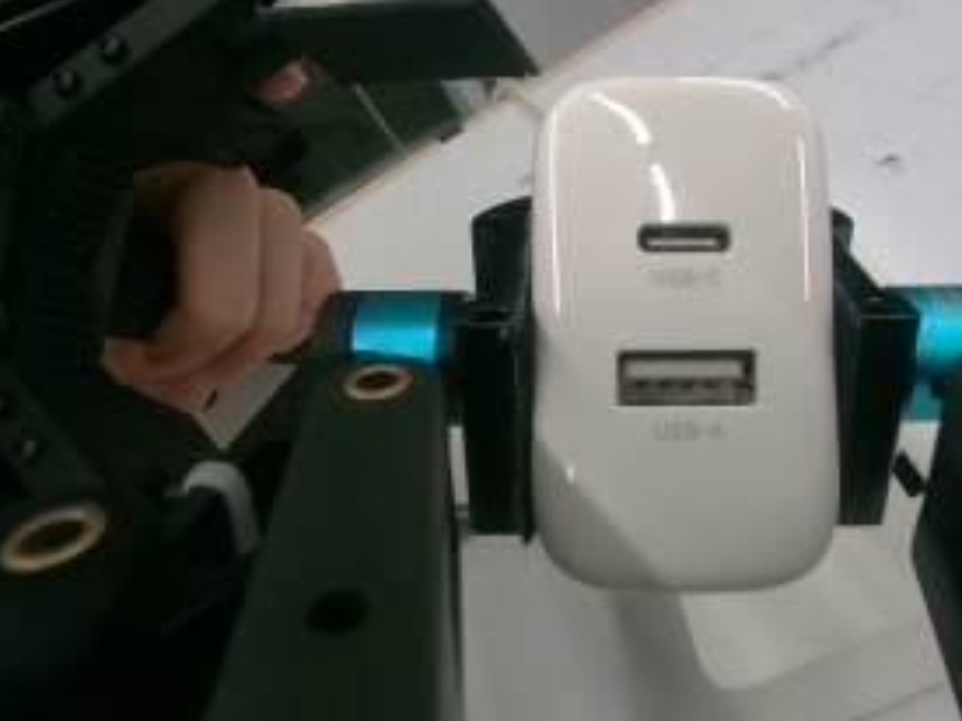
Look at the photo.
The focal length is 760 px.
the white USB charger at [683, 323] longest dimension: 6.0cm
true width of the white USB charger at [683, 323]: 3.5cm
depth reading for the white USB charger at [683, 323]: 8.8cm
